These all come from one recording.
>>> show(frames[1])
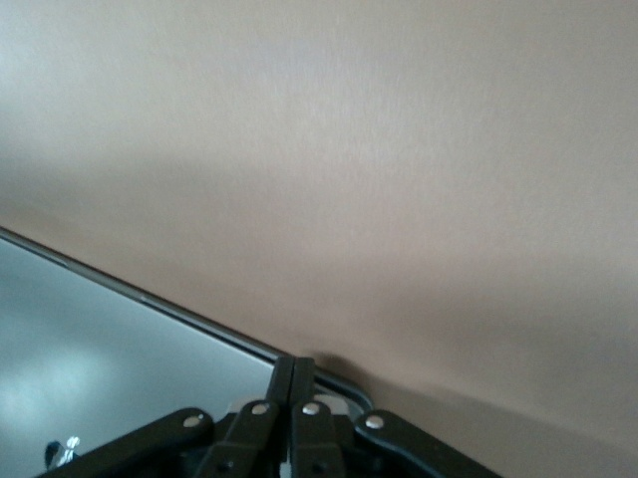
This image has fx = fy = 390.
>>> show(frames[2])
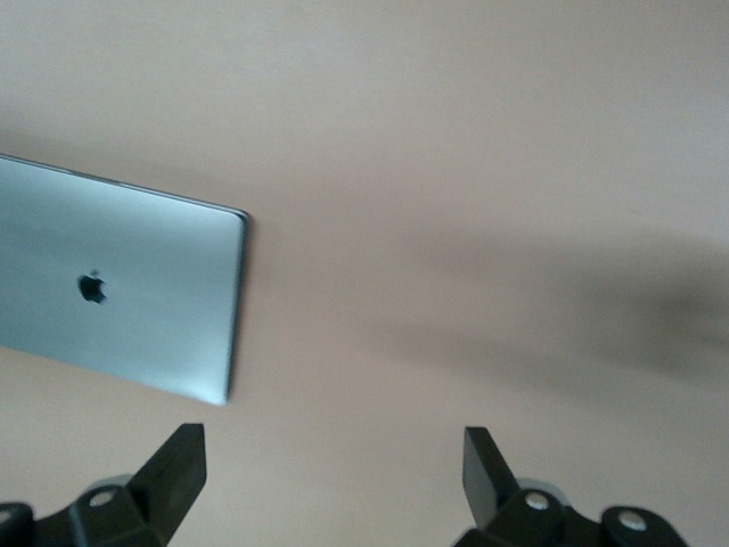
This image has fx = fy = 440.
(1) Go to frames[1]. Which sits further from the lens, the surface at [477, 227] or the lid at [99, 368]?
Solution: The lid at [99, 368].
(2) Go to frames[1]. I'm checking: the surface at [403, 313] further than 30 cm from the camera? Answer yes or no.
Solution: No.
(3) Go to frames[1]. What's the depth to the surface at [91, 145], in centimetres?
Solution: 20.6 cm.
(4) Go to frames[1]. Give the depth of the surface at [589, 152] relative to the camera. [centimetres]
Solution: 13.9 cm.
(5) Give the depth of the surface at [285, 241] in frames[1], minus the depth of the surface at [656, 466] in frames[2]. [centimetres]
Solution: -25.5 cm.
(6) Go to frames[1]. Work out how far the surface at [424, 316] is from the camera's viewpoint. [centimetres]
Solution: 16.1 cm.
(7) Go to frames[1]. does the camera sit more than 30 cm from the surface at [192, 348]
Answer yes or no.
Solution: No.
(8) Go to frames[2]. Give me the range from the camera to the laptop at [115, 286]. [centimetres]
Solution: 44.1 cm.
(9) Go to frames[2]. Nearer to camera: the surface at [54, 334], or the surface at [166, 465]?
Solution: The surface at [166, 465].
